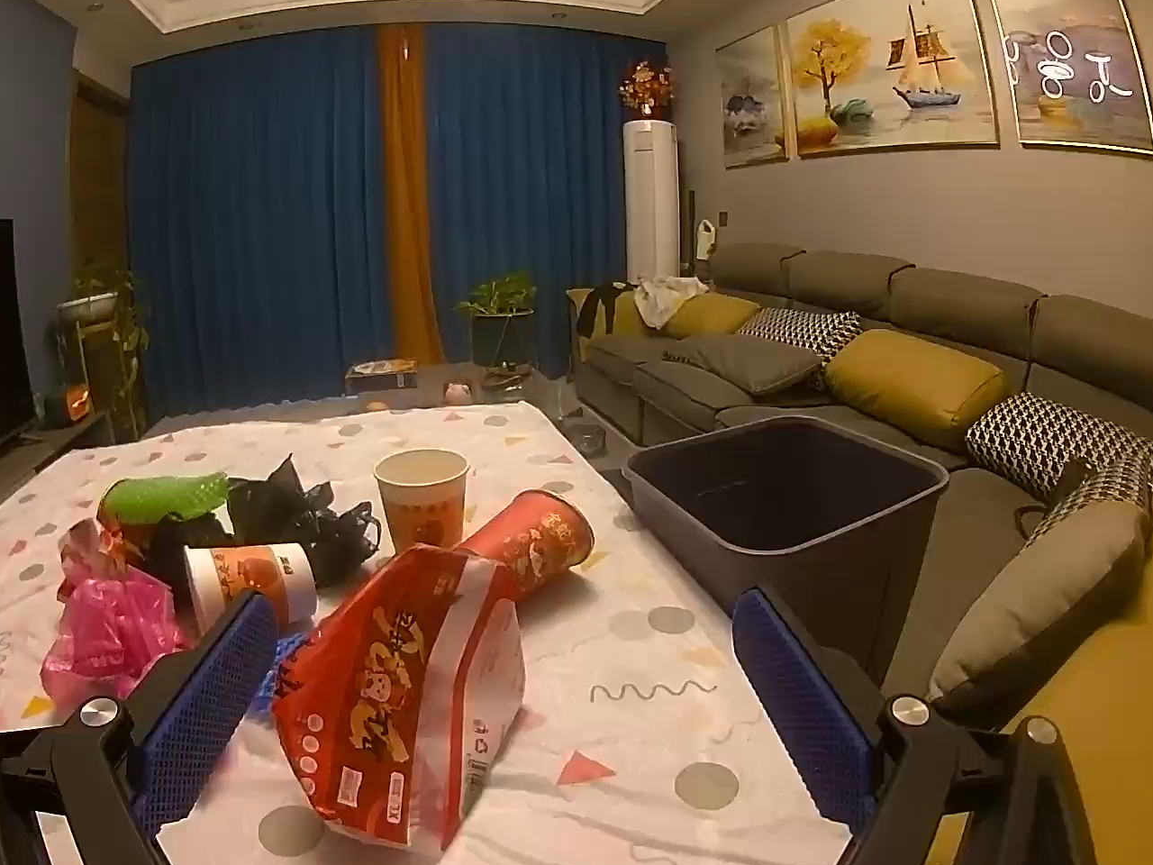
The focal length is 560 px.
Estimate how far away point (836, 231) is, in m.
2.135
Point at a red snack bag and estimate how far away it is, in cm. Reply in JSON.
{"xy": [404, 700], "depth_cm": 23.7}
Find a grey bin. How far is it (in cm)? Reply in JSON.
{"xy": [783, 502], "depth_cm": 55.7}
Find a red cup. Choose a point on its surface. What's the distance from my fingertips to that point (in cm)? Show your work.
Where the fingertips would meet: pixel (504, 595), depth ≈ 12.9 cm
Red cup: pixel (531, 542), depth ≈ 36.3 cm
Ahead = object depth − fingertip depth = 36.3 − 12.9 = 23.4 cm
Right of the fingertips ≈ 2.0 cm
Down from the fingertips ≈ 3.0 cm
Total distance = √(ahead² + right² + down²) = √(23.4² + 2.0² + 3.0²) = 23.7 cm
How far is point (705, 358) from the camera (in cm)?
207.1
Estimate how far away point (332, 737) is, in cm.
20.4
